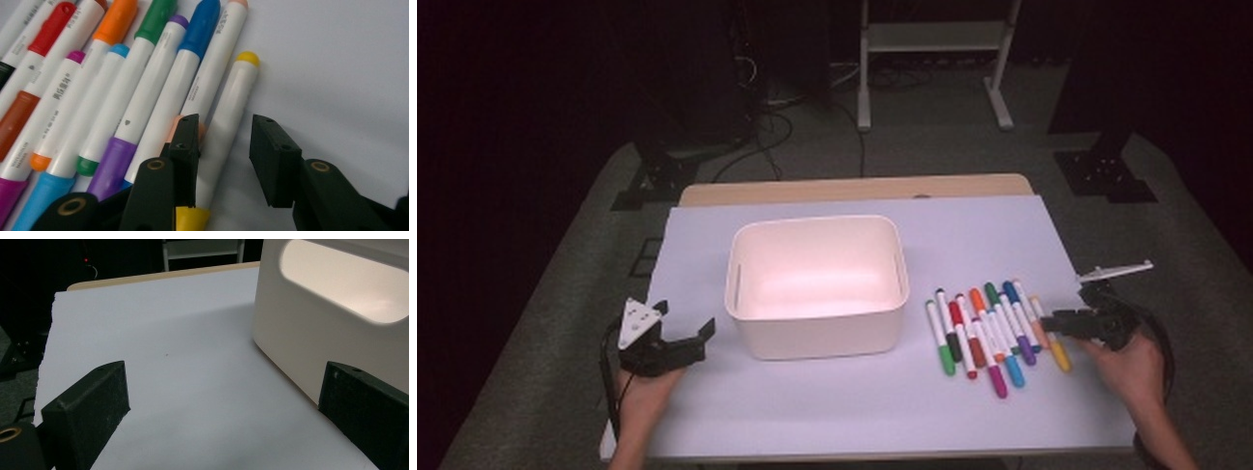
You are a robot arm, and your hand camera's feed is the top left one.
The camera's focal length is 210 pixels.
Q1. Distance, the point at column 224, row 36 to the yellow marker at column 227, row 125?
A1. Roughly 5.6 centimeters

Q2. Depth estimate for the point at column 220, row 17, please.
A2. Roughly 13.5 centimeters

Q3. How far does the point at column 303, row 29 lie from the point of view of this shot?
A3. Roughly 13.5 centimeters

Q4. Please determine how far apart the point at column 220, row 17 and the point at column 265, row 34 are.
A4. Roughly 3.3 centimeters

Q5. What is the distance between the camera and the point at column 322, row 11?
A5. Roughly 13.6 centimeters

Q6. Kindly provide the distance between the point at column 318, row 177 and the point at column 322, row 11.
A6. Roughly 12.3 centimeters

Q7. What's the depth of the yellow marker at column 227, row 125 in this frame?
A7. Roughly 11.3 centimeters

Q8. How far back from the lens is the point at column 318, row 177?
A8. Roughly 6.1 centimeters

